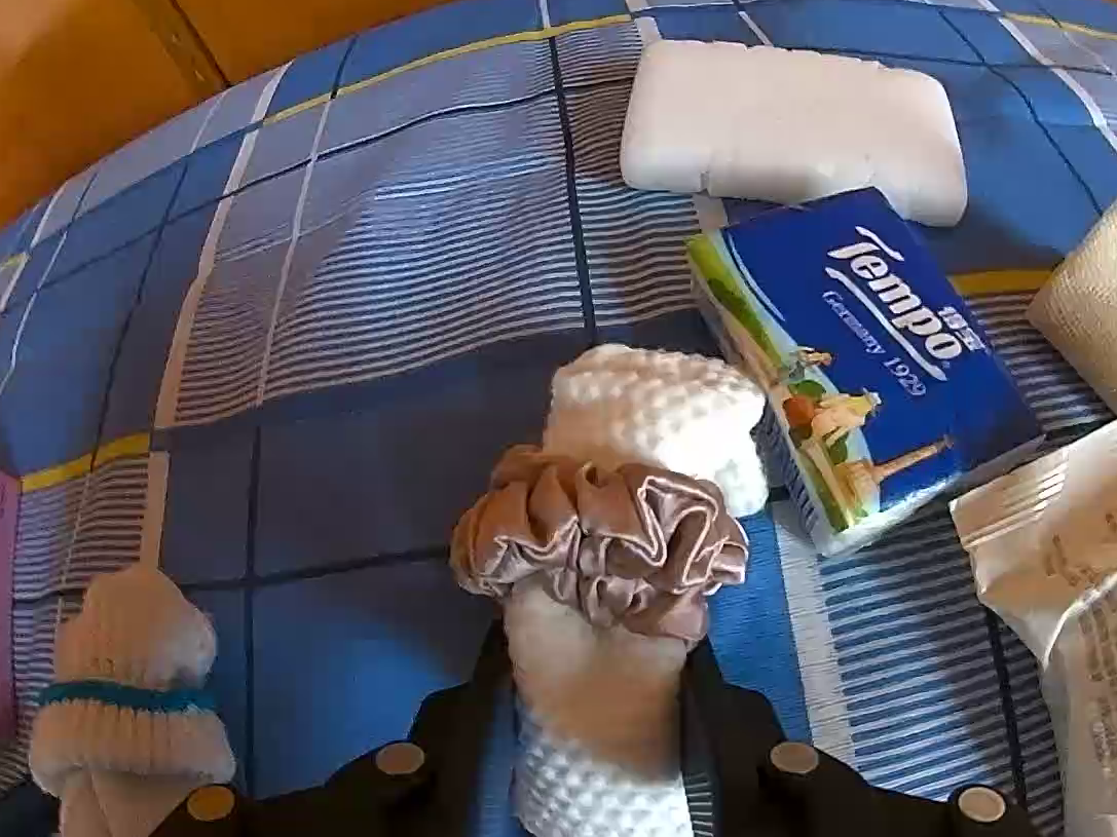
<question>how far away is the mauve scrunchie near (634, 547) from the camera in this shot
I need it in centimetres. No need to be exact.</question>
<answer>10</answer>
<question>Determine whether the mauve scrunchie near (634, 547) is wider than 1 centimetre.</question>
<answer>yes</answer>
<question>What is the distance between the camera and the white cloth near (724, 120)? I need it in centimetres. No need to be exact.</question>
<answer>15</answer>
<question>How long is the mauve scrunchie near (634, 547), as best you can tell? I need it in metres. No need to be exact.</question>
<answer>0.05</answer>
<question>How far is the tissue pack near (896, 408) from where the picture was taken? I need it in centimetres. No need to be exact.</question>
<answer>11</answer>
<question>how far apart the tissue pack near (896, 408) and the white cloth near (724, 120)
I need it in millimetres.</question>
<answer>95</answer>
